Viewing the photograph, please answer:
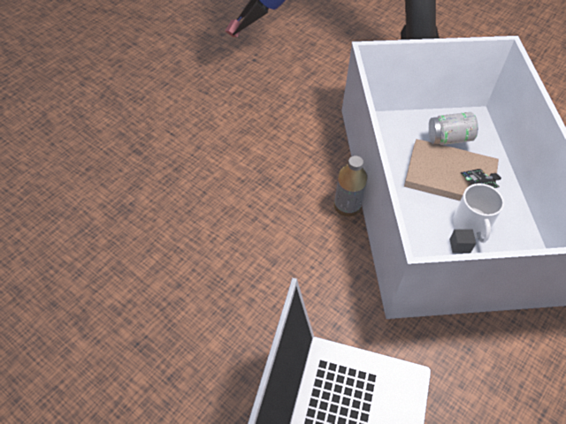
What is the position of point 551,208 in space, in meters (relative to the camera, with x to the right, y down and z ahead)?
(0.581, -0.009, 1.243)

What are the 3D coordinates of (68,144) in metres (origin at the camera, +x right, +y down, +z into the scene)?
(-0.531, -0.168, 1.422)

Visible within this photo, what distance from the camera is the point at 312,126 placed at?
1480 mm

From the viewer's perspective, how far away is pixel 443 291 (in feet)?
3.583

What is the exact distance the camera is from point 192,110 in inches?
59.13

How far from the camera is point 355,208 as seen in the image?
4.247ft

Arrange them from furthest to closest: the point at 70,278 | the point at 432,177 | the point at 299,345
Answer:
the point at 432,177 → the point at 70,278 → the point at 299,345

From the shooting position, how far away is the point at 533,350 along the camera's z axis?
1138 mm

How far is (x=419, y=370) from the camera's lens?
1.095 metres

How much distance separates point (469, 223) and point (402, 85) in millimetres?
408

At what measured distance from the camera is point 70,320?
1.149 m

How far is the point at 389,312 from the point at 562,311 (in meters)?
0.368

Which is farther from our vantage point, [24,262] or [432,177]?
[432,177]

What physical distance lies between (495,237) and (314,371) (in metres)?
0.525

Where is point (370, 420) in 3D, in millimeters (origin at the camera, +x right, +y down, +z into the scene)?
(157, 376, 1038)

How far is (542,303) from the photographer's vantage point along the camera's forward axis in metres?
1.177

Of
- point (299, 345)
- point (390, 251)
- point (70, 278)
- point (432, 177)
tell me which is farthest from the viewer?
point (432, 177)

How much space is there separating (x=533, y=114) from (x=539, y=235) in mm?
273

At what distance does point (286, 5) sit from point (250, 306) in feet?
3.383

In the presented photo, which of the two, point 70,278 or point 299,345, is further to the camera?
point 70,278

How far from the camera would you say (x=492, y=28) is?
1740mm

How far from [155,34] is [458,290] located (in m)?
1.137
